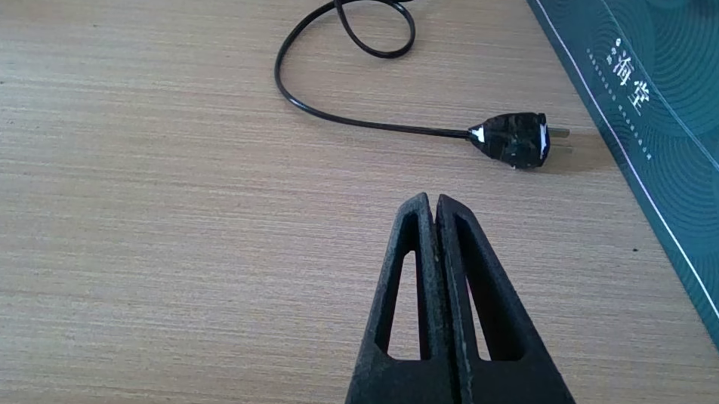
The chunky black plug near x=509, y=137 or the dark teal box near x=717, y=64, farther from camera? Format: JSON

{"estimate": "chunky black plug"}

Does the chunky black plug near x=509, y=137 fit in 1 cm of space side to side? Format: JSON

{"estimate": false}

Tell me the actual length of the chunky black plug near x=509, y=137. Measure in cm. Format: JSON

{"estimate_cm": 4.1}

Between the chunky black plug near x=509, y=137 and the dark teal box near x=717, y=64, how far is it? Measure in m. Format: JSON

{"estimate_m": 0.098}

